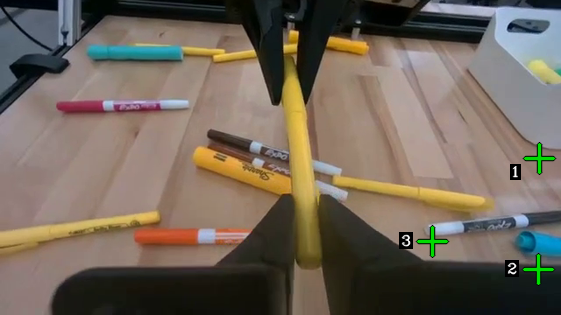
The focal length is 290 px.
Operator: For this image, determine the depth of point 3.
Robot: 23.1 cm
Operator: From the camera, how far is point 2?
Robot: 3.6 cm
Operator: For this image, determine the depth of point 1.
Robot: 30.3 cm
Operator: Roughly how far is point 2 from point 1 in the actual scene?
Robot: 36.4 cm
